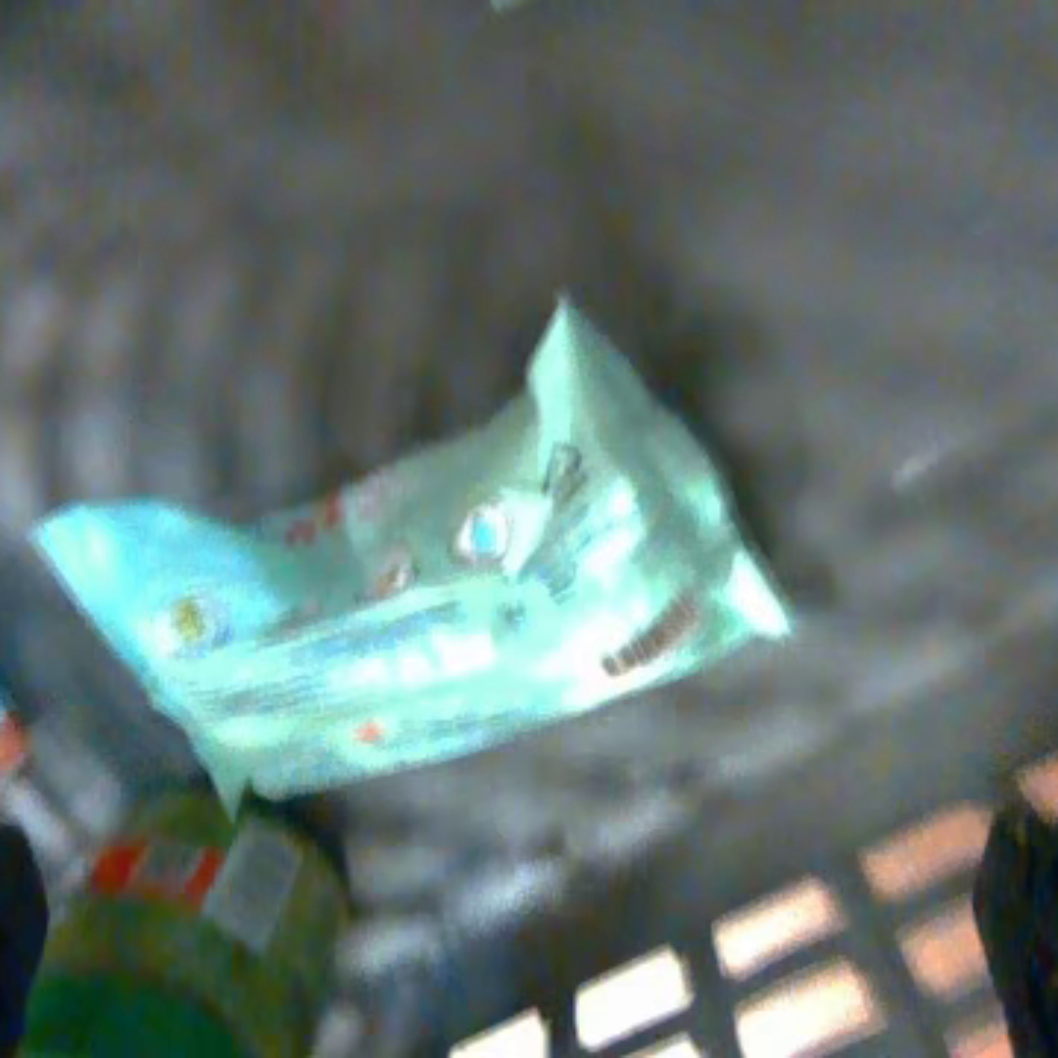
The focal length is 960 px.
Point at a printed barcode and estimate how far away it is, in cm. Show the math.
Location: (242, 909)
Opposite edges: (220, 869), (287, 900)
Size in pixels = √((287 − 220)² + (900 − 869)²) = 74 px
Real size ≈ 1.5 cm
Depth = focal length × real size / size in pixels = 960 × 1.5 / 74 = 19.5 cm
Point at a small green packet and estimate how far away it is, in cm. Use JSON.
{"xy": [509, 583], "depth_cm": 17.5}
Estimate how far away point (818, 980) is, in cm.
18.1
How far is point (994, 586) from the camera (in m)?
0.20
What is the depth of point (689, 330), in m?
0.18
